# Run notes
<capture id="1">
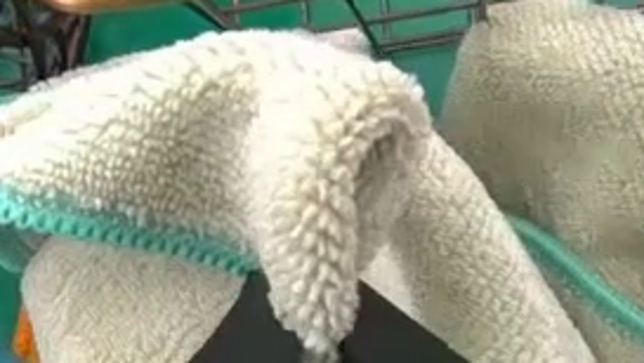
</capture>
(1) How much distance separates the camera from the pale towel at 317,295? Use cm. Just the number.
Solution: 8.5
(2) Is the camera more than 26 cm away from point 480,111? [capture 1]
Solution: no
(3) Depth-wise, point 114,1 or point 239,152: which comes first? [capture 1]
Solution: point 239,152
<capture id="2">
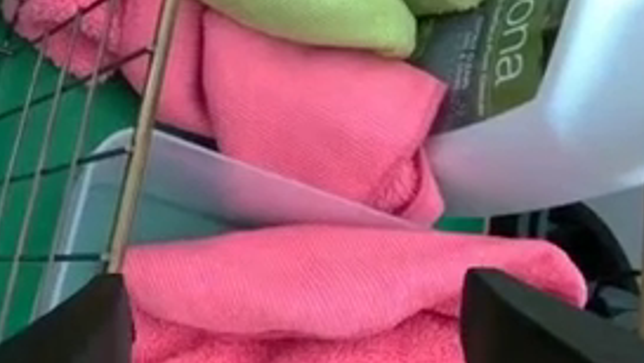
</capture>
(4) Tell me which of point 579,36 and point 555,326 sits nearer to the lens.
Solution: point 555,326
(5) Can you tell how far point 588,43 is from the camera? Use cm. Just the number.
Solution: 27.8
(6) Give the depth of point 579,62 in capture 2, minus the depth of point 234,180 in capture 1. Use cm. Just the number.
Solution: 17.9
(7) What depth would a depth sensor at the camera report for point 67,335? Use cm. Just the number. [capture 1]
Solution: 10.8
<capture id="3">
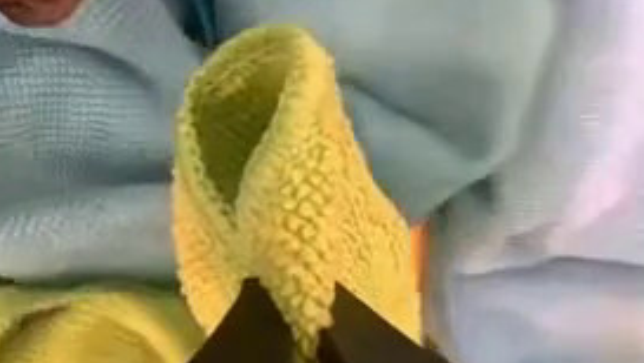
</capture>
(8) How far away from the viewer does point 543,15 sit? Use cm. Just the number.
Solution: 18.7
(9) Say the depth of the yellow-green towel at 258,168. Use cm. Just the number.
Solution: 10.5
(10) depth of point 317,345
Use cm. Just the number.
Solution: 8.9
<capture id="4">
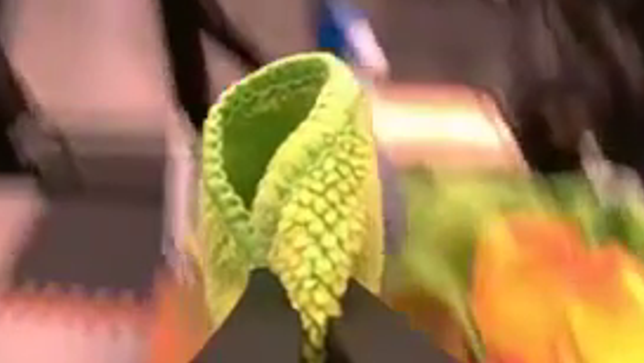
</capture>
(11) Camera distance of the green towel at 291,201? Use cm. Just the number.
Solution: 10.1
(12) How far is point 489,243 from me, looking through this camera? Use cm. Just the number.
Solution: 66.1
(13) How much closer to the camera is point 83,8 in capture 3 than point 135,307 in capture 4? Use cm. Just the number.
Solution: 159.9
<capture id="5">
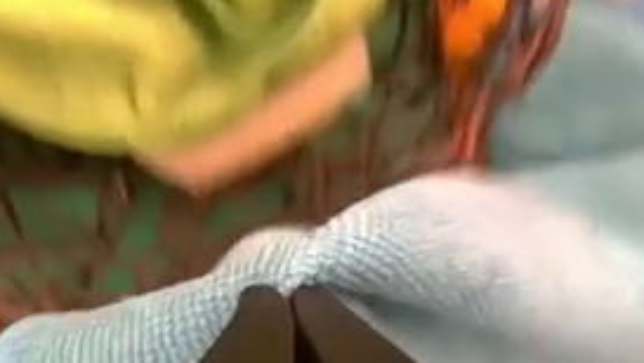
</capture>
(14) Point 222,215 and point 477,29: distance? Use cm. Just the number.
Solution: 10.3
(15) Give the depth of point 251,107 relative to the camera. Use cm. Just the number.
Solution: 22.7
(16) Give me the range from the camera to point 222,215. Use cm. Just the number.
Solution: 26.1
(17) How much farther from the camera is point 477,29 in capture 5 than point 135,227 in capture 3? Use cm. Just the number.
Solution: 8.9
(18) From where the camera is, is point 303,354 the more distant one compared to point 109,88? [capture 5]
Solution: no
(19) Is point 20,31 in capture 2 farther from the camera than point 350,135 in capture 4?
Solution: yes
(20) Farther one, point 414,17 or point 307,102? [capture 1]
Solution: point 414,17
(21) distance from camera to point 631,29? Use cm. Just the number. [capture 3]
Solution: 19.1
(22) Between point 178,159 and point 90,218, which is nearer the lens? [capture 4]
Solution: point 178,159
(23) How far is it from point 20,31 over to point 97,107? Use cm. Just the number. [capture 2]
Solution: 4.4
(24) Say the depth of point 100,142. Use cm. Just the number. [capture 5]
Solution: 22.5
